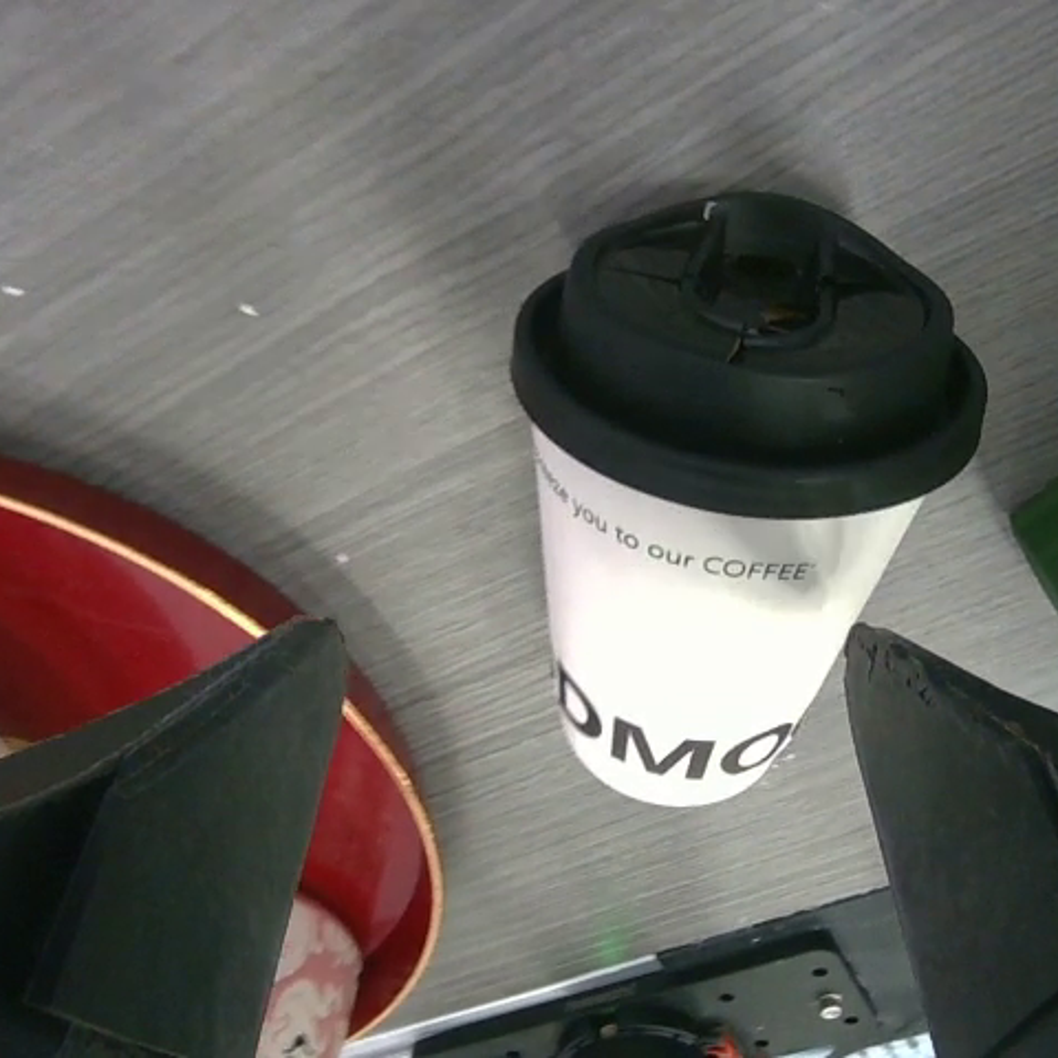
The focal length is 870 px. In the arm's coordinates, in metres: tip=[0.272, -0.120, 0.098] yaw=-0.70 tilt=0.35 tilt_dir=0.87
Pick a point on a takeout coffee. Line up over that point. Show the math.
Takeout coffee: at (750, 391)
Going straight down, the gripper lands at: (593, 591)
Offset right in the image: about 0.024 m
Offset up in the image: about 0.043 m
Image right, in the arm's axes = (cos(yaw), sin(yaw)) = (cos(-0.70), sin(-0.70)) = (0.765, -0.644)
Image up, in the arm's axes = (-sin(yaw), cos(yaw)) = (0.644, 0.765)
Move = offset right * image right + offset up * image up = 0.024 * (0.765, -0.644) + 0.043 * (0.644, 0.765) = (0.046, 0.017) m
Goal = tip + move = (0.272, -0.120) + (0.046, 0.017) = (0.318, -0.103) m
Distance to move = sqrt(0.046^2 + 0.017^2) = 0.049 m
Lined up to begin with (within 0.02 m)? 0.049 >= 0.02, so no
